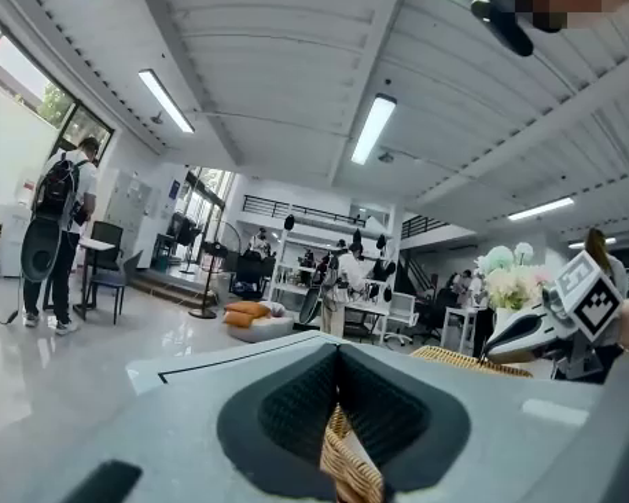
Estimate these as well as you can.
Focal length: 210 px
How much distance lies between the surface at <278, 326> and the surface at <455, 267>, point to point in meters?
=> It's about 4.25 meters.
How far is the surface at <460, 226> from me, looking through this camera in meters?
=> Somewhere near 3.87 meters.
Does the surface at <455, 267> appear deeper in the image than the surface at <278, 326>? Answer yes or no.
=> Yes
